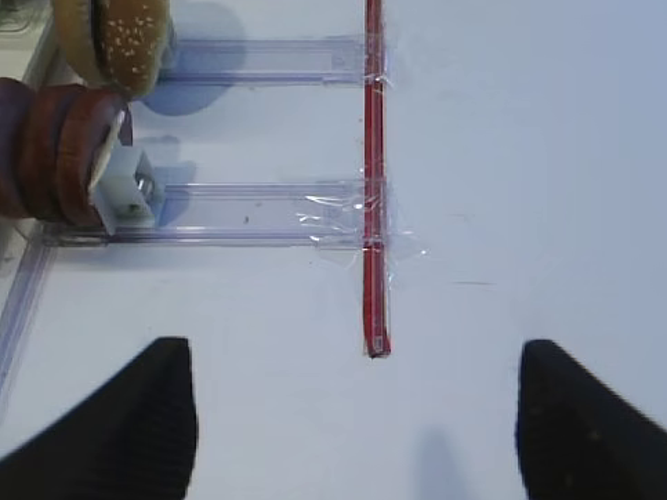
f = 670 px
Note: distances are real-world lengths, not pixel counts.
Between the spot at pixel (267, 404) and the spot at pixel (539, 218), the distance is 16.1 cm.
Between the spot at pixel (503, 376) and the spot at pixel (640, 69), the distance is 21.8 cm.
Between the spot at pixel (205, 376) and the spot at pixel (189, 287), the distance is 4.6 cm.
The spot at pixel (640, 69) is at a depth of 39.2 cm.
